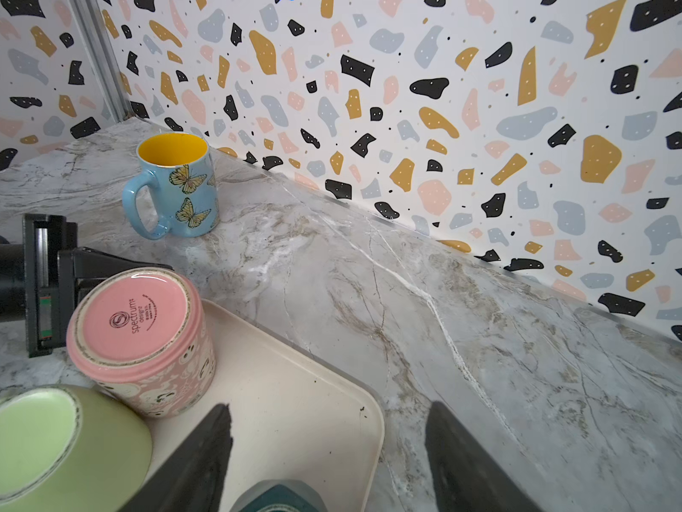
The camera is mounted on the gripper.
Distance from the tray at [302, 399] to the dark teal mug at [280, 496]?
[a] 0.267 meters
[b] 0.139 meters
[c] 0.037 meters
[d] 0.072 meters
b
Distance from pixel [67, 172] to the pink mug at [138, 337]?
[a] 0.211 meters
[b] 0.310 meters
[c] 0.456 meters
c
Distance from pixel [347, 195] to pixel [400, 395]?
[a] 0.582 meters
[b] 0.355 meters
b
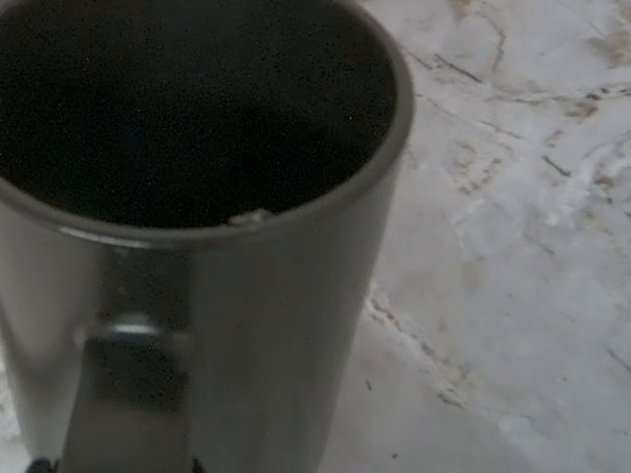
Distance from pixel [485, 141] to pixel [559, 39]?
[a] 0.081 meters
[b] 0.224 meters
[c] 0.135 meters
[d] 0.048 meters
d
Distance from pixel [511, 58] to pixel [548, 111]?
0.021 meters
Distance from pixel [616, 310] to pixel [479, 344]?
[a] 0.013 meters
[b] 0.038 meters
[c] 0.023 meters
b
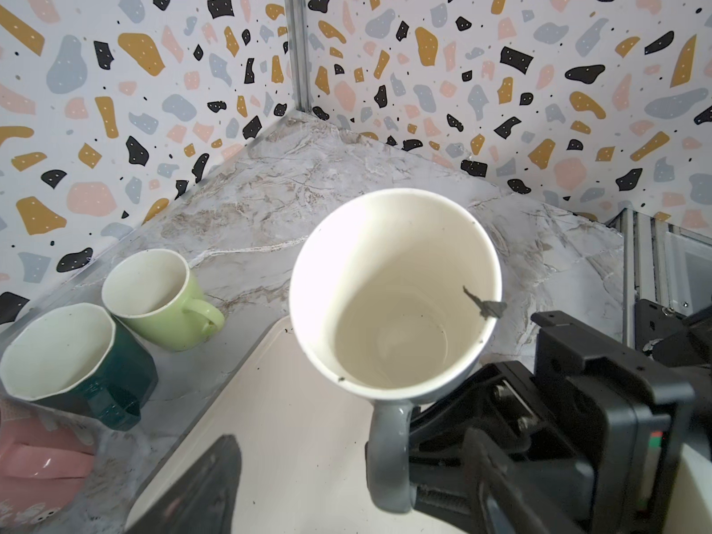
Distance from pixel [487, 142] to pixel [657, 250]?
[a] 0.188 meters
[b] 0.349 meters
b
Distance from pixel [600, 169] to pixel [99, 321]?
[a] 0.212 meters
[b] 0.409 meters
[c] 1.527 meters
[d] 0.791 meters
d
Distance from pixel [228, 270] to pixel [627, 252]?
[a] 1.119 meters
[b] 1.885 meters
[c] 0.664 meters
c
